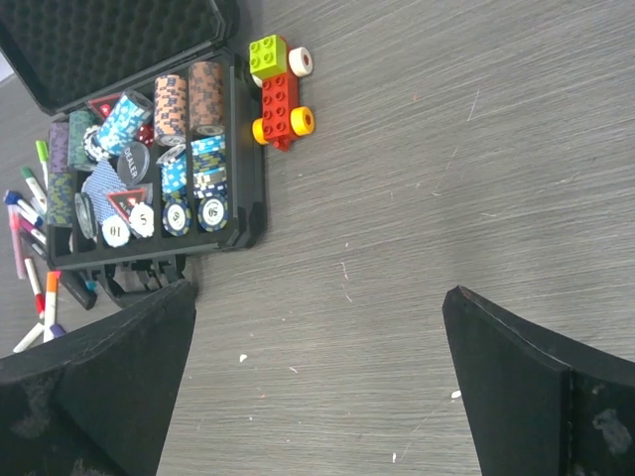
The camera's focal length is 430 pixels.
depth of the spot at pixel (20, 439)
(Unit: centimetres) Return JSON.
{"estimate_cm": 6.5}
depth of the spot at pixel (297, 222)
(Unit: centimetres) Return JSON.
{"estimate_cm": 44.4}
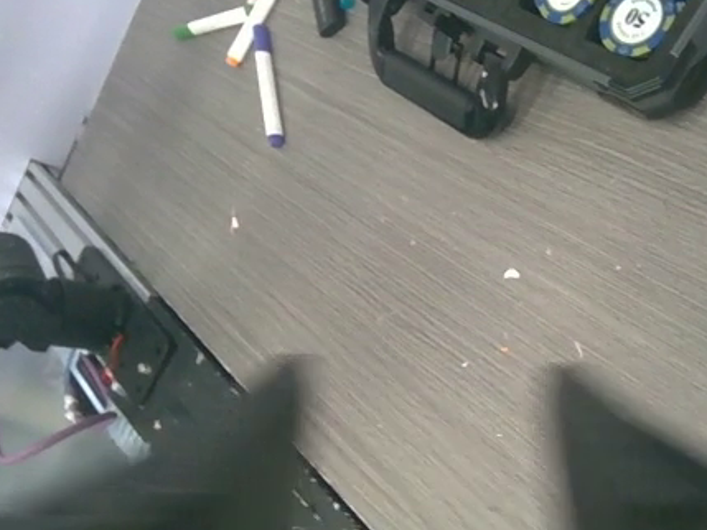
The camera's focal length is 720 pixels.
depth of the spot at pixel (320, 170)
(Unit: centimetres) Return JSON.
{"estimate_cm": 56.6}
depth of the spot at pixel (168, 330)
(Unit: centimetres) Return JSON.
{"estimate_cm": 65.3}
